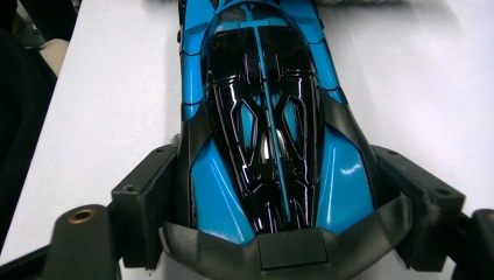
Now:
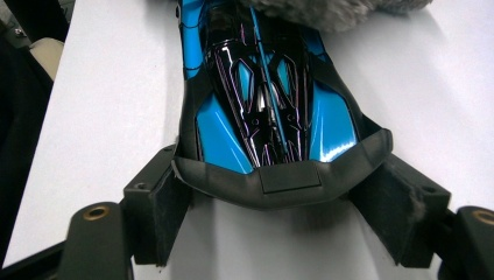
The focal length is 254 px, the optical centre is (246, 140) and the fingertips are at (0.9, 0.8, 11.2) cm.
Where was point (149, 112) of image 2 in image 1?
[147, 127]
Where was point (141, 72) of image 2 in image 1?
[142, 83]
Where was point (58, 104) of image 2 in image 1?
[58, 111]
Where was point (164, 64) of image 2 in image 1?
[166, 75]
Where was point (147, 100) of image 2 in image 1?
[145, 114]
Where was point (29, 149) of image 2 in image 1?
[31, 151]
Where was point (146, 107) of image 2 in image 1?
[144, 122]
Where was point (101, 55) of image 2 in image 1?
[103, 63]
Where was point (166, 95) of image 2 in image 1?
[165, 108]
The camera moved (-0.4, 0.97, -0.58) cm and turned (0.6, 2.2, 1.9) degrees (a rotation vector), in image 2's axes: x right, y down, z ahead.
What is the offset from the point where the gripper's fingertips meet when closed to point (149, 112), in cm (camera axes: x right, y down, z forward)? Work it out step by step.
Match in image 1: (147, 127)
Lens distortion: small
Without the rotation = (147, 127) rotated by (-0.6, -2.2, -1.9) degrees = (135, 133)
Disparity in y = 133 - 112 = 21 px
Pixels from centre = 133 - 140 = -7 px
Depth = (focal length * move down - pixels from centre * move ahead) / disparity = (254 * 0.97 - (-7) * (-0.58)) / 21 = (246.38 - 4.06) / 21 = 242.32 / 21 = 11.5 cm
Right of the camera = (x - centre x) * depth / focal length = (149 - 246) * 11.5 / 254 = -4.4 cm
Down from the camera = (y - centre y) * depth / focal length = (112 - 140) * 11.5 / 254 = -1.3 cm
From the fingertips = (right, down, depth) - fingertips = (-4.4, -1.3, 11.5) - (0.9, 0.8, 11.2) = (-5.3, -2.1, 0.3) cm
Would closing now pinch that exact spot? no
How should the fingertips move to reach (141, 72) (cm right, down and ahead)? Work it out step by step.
Match in image 1: (142, 83)
Lens distortion: small
Without the rotation = (142, 83) rotated by (-0.6, -2.2, -1.9) degrees = (129, 89)
Disparity in y = 89 - 72 = 17 px
Pixels from centre = 89 - 140 = -51 px
Depth = (focal length * move down - pixels from centre * move ahead) / disparity = (254 * 0.97 - (-51) * (-0.58)) / 17 = (246.38 - 29.58) / 17 = 216.8 / 17 = 12.8 cm
Right of the camera = (x - centre x) * depth / focal length = (141 - 246) * 12.8 / 254 = -5.3 cm
Down from the camera = (y - centre y) * depth / focal length = (72 - 140) * 12.8 / 254 = -3.4 cm
From the fingertips = (right, down, depth) - fingertips = (-5.3, -3.4, 12.8) - (0.9, 0.8, 11.2) = (-6.2, -4.2, 1.6) cm
Would closing now pinch that exact spot? no
